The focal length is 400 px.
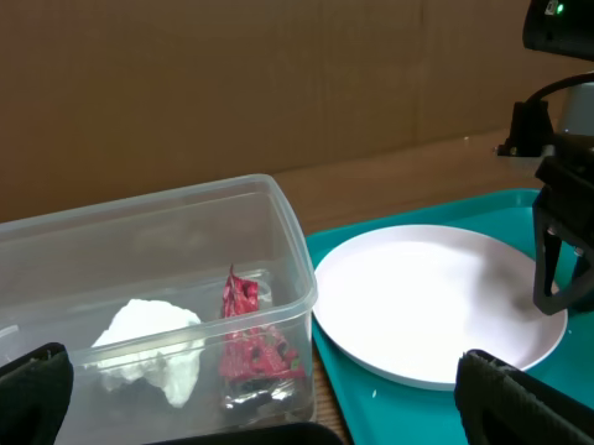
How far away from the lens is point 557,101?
67.7 centimetres

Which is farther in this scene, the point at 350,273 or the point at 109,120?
the point at 109,120

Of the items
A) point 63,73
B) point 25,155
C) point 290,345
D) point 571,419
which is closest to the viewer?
point 571,419

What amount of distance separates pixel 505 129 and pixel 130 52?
0.578m

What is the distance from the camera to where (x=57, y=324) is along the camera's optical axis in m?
0.357

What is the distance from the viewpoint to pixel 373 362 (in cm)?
27.2

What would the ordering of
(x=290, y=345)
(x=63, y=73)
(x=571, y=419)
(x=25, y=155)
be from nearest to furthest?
(x=571, y=419) < (x=290, y=345) < (x=63, y=73) < (x=25, y=155)

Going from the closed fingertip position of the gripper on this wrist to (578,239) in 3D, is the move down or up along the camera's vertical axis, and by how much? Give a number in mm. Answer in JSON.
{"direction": "up", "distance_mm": 24}

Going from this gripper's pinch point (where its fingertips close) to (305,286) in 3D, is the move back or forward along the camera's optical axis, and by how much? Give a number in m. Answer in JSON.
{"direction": "forward", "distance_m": 0.127}

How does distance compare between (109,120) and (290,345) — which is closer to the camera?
(290,345)

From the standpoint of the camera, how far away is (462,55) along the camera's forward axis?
0.601 metres

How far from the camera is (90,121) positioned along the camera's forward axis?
1.749 ft

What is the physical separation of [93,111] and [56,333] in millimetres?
315

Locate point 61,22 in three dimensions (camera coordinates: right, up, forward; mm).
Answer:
(-290, 246, 470)

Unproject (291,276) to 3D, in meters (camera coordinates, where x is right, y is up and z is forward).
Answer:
(-0.004, -0.036, 0.271)

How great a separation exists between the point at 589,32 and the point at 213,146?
45.6cm

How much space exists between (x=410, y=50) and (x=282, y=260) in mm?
415

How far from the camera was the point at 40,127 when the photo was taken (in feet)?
1.720

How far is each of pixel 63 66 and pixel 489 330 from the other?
55.6cm

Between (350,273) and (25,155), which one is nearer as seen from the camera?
(350,273)

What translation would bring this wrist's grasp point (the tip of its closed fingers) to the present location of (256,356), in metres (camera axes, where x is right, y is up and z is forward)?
(-0.014, -0.040, 0.125)

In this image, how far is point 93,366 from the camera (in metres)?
0.193

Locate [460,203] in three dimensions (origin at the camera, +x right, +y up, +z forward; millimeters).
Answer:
(177, 21, 451)

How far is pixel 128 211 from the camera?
339mm

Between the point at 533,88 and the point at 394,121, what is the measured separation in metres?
0.232

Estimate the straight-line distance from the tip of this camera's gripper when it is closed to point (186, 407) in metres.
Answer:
0.164

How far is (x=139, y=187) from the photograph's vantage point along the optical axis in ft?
1.944
